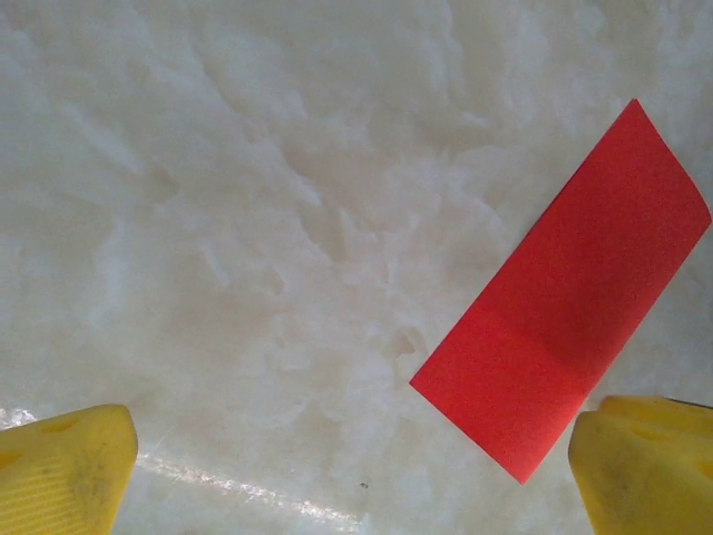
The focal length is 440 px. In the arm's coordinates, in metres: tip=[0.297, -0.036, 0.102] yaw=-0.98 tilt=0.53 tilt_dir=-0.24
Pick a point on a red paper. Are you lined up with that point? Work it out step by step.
Red paper: pixel (514, 372)
Spot straight below the gripper: (262, 333)
Gap right in the image ≈ 0.129 m
Gap up in the image ≈ -0.031 m
Image right, in the arm's axes = (cos(yaw), sin(yaw)) = (cos(-0.98), sin(-0.98)) = (0.557, -0.830)
Image up, in the arm's axes = (-sin(yaw), cos(yaw)) = (0.830, 0.557)
Move = gap right · image right + gap up · image up = 0.129 · (0.557, -0.830) + (-0.031) · (0.830, 0.557) = (0.046, -0.124) m
Goal = tip + move = (0.297, -0.036) + (0.046, -0.124) = (0.343, -0.160) m
Distance to move = √(0.046² + (-0.124)²) = 0.132 m
Lined up (within 0.02 m)? 0.132 ≥ 0.02, so no
